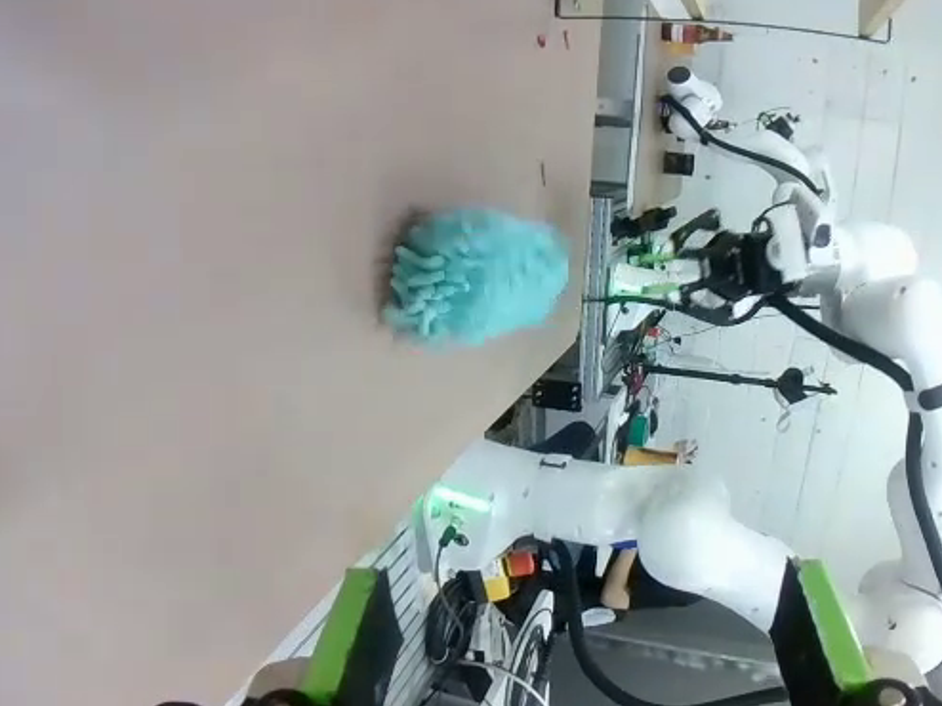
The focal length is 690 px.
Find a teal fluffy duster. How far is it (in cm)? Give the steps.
Location: (481, 275)
Endpoints: (476, 210), (476, 344)
Span in pixels = 344 - 210 = 134 px
Real span ~ 10.0 cm
Depth = focal length * real span / span in pixels = 690 * 10.0 / 134 = 51.5 cm
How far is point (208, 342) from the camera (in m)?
0.293
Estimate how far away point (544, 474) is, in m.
0.880
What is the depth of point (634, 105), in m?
1.659
